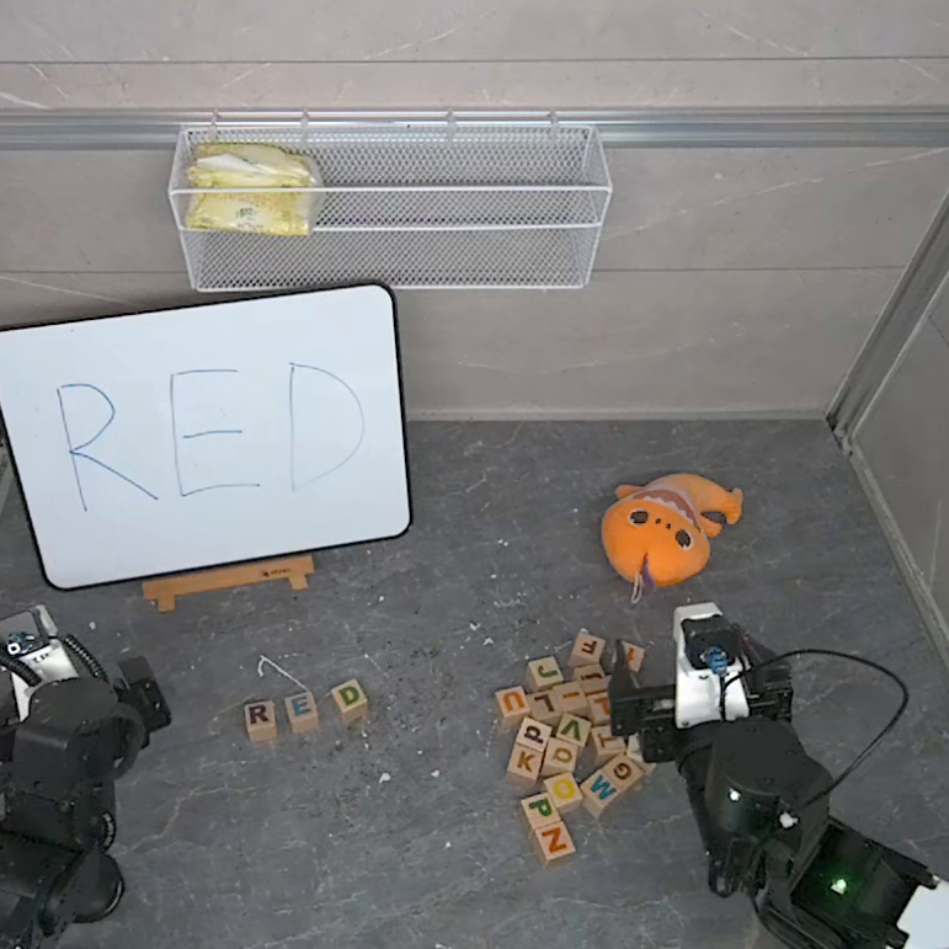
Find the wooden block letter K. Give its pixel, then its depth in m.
(524, 767), 0.890 m
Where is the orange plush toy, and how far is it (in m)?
(660, 533), 1.009 m
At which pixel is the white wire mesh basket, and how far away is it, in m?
(522, 220), 0.901 m
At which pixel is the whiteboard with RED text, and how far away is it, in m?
(145, 443), 0.946 m
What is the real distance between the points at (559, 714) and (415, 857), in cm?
20.4
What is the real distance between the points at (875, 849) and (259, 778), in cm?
55.4
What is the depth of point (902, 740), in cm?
93.9
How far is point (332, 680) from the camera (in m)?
0.984
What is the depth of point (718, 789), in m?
0.586
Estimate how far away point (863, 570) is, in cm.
108.4
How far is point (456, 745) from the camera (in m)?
0.938
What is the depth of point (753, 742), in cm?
58.5
